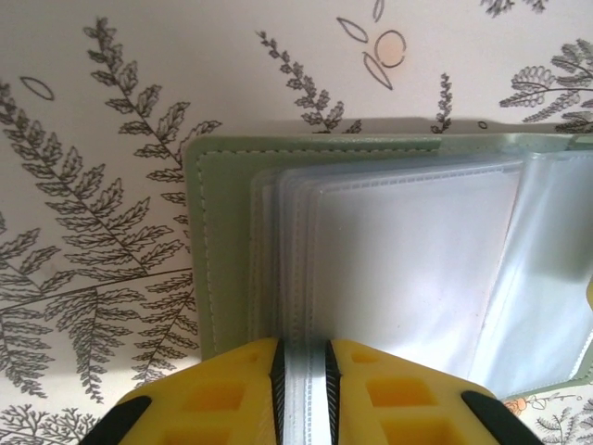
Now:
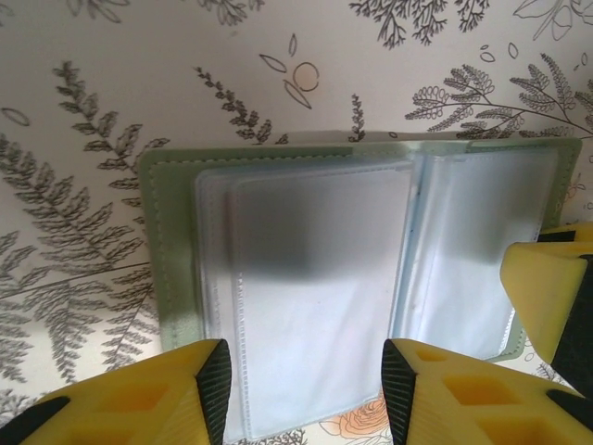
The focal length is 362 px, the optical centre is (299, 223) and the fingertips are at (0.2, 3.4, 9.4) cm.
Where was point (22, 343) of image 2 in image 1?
[43, 355]
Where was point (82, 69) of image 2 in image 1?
[120, 30]
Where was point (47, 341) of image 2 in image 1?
[71, 354]
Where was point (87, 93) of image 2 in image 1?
[125, 60]
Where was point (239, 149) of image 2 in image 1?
[306, 139]
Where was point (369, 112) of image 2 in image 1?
[459, 96]
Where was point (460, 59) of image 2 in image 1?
[576, 32]
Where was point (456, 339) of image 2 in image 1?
[526, 363]
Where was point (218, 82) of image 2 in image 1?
[284, 52]
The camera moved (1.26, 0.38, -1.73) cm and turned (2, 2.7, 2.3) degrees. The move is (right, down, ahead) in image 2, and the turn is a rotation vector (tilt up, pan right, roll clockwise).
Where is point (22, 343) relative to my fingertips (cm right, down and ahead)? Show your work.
Match in image 1: (43, 355)
Lens distortion: small
Corrected for the turn = (43, 355) rotated by (-2, -2.7, -2.3) degrees = (19, 386)
Disparity in y = 386 − 343 = 43 px
Pixels from centre = 386 − 223 = 163 px
Depth = (focal length × move down − pixels from centre × move ahead) ÷ disparity = (362 × 0.38 − 163 × (-1.73)) ÷ 43 = (137.56 − (-281.99)) ÷ 43 = 419.55 ÷ 43 = 9.8 cm
Right of the camera = (x − centre x) × depth ÷ focal length = (22 − 299) × 9.8 ÷ 362 = -7.5 cm
Down from the camera = (y − centre y) × depth ÷ focal length = (343 − 223) × 9.8 ÷ 362 = 3.2 cm
From the fingertips = (right, down, depth) − fingertips = (-7.5, 3.2, 9.8) − (0.2, 3.4, 9.4) = (-7.7, -0.2, 0.4) cm
Between the fingers? no
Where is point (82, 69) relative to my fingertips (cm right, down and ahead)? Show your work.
Match in image 1: (120, 30)
Lens distortion: small
Corrected for the turn = (120, 30) rotated by (-2, -2.7, -2.3) degrees = (94, 49)
Disparity in y = 49 − 69 = -20 px
Pixels from centre = 49 − 223 = -174 px
Depth = (focal length × move down − pixels from centre × move ahead) ÷ disparity = (362 × 0.38 − (-174) × (-1.73)) ÷ (-20) = (137.56 − 301.02) ÷ (-20) = -163.46 ÷ (-20) = 8.2 cm
Right of the camera = (x − centre x) × depth ÷ focal length = (82 − 299) × 8.2 ÷ 362 = -4.9 cm
Down from the camera = (y − centre y) × depth ÷ focal length = (69 − 223) × 8.2 ÷ 362 = -3.5 cm
From the fingertips = (right, down, depth) − fingertips = (-4.9, -3.5, 8.2) − (0.2, 3.4, 9.4) = (-5.1, -6.9, -1.2) cm
Between the fingers? no
